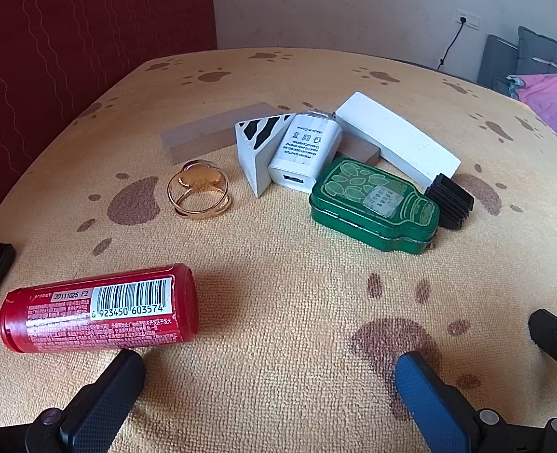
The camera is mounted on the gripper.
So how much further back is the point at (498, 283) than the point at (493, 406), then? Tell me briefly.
About 4.5 cm.
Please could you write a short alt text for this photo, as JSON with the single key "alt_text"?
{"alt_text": "Assorted small objects on a tan cloth with brown paw prints, seen from just behind a gripper's fingers"}
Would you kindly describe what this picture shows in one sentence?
A gripper faces a paw-print cloth holding a red cylinder with a barcode, a gold-coloured ring-like item, a green jar-shaped tin, a white charger and several blocks.
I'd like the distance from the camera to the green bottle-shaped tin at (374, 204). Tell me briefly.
I'd estimate 13.9 cm.
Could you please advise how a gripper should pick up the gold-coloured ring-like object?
Grip it gently by its thin bands, using light force so they don't bend.
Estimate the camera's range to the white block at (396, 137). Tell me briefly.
18.1 cm, roughly.
